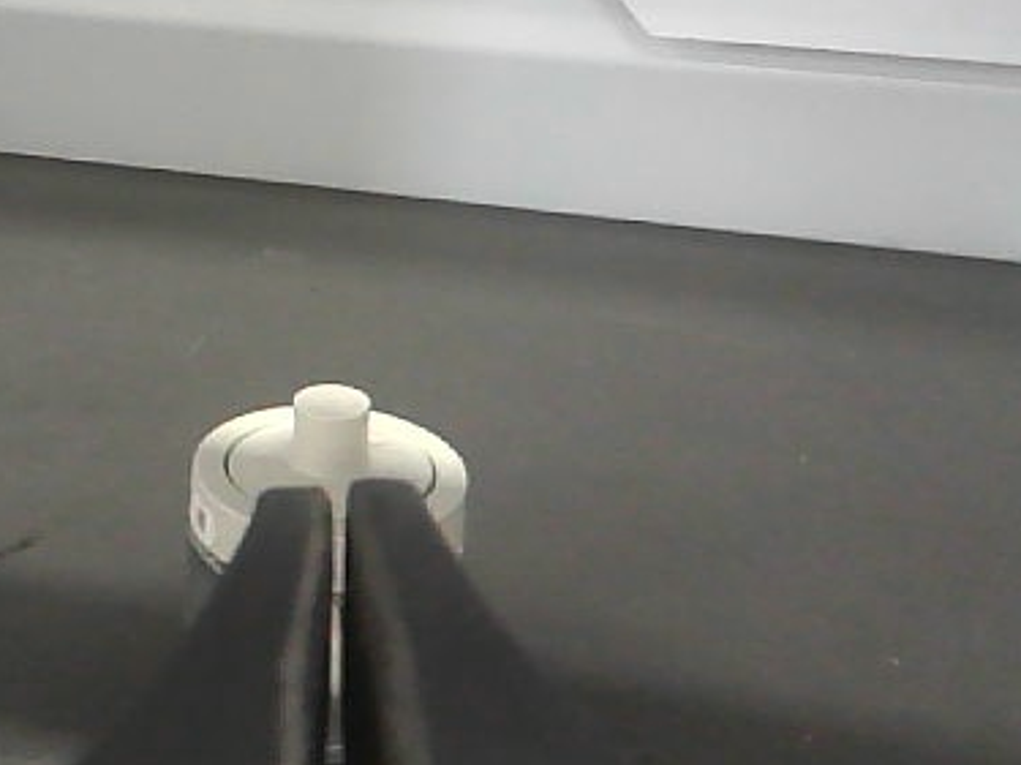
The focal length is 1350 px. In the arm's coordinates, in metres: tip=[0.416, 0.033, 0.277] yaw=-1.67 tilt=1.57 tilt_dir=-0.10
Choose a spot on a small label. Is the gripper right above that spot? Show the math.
Small label: pixel (205, 521)
Spot straight below the gripper: below the image
Offset right in the image ≈ -0.023 m
Offset up in the image ≈ 0.227 m
Image right, in the arm's axes = (cos(yaw), sin(yaw)) = (cos(-1.67), sin(-1.67)) = (-0.099, -0.995)
Image up, in the arm's axes = (-sin(yaw), cos(yaw)) = (0.995, -0.099)
Move = offset right × image right + offset up × image up = -0.023 × (-0.099, -0.995) + 0.227 × (0.995, -0.099) = (0.228, 0.000) m
Goal = tip + move = (0.416, 0.033) + (0.228, 0.000) = (0.644, 0.033) m
Length of the move = √(0.228² + 0.000²) = 0.228 m
Lined up (within 0.02 m)? 0.228 ≥ 0.02, so no
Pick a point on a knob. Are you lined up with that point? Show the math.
Knob: pixel (330, 423)
Spot straight below the gripper: below the image
Offset right in the image ≈ 0.011 m
Offset up in the image ≈ 0.239 m
Image right, in the arm's axes = (cos(yaw), sin(yaw)) = (cos(-1.67), sin(-1.67)) = (-0.099, -0.995)
Image up, in the arm's axes = (-sin(yaw), cos(yaw)) = (0.995, -0.099)
Move = offset right × image right + offset up × image up = 0.011 × (-0.099, -0.995) + 0.239 × (0.995, -0.099) = (0.237, -0.035) m
Goal = tip + move = (0.416, 0.033) + (0.237, -0.035) = (0.653, -0.002) m
Length of the move = √(0.237² + (-0.035)²) = 0.240 m
Lined up (within 0.02 m)? 0.240 ≥ 0.02, so no
